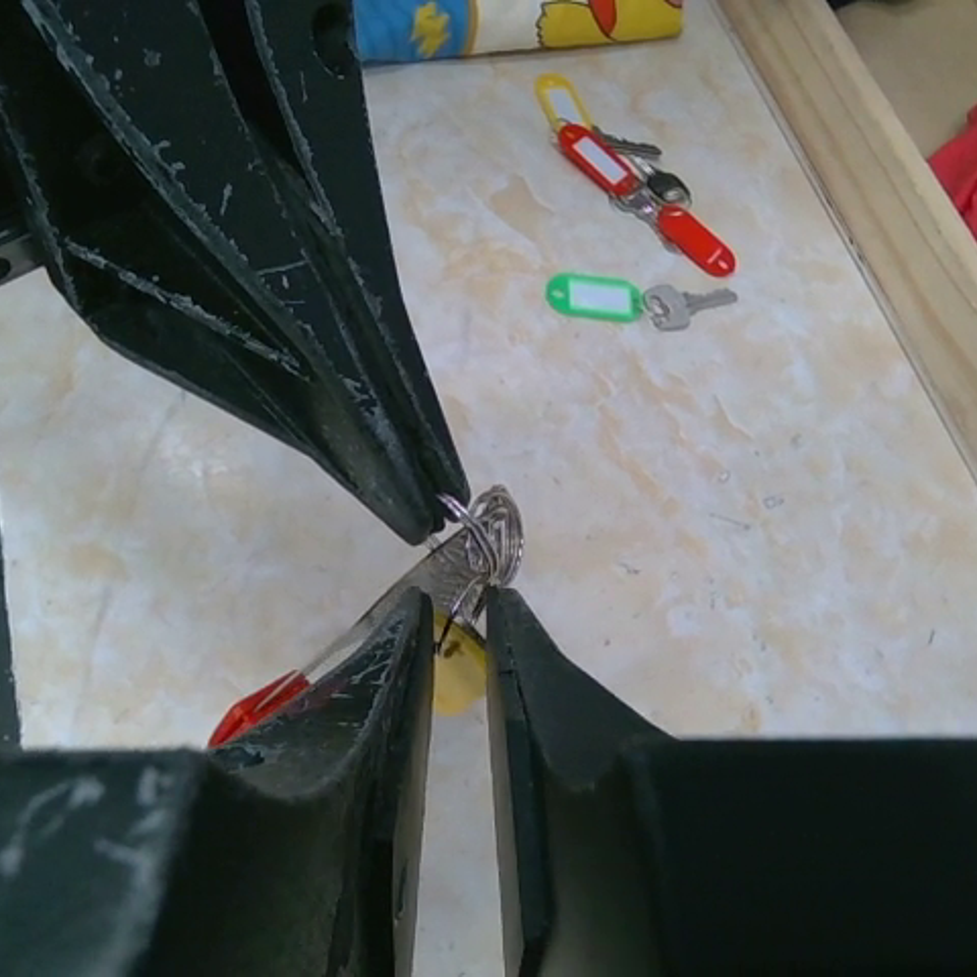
Q1. Are the fingertips left or right of the silver key at x=672, y=306 from this viewpoint?
A1. left

Q2. Should the red-headed key at x=680, y=228 be moved right in order to line up with the stationary gripper? Return a boolean.
A2. false

Q3. Moving the silver key at x=672, y=306 toward the yellow tag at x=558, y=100: up or down, as seen in the picture?
A3. up

